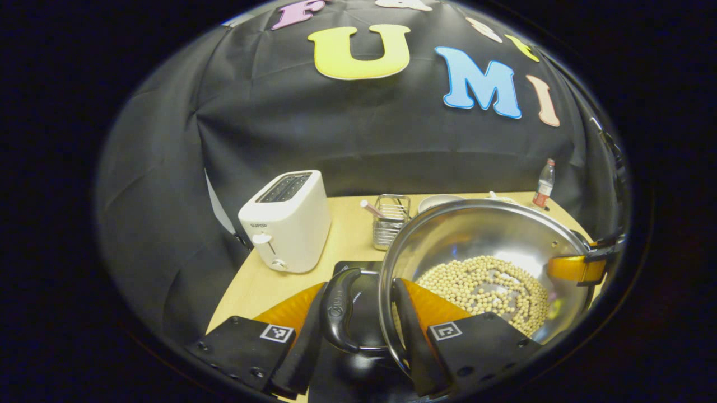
[INFO] the spot at pixel 461,243 depth value: 21 cm.
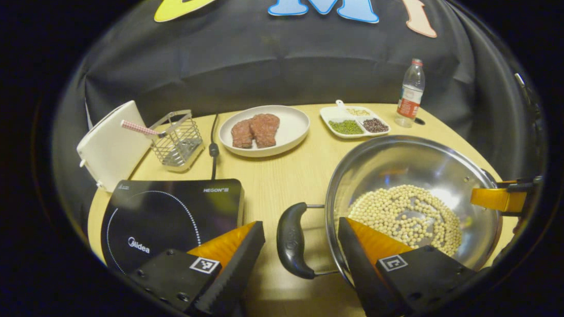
[INFO] the induction cooktop @ 168,216 depth value: 16 cm.
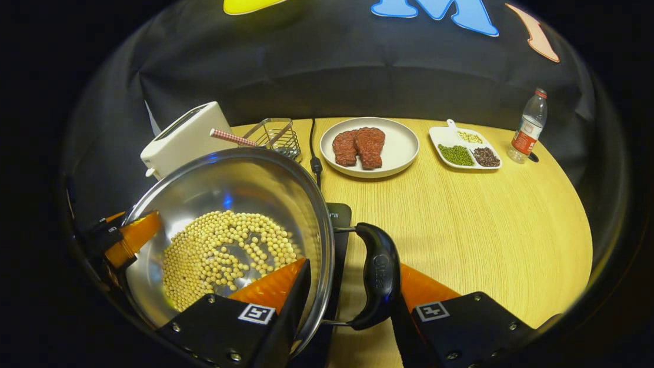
[INFO] the spot at pixel 356,106 depth value: 47 cm.
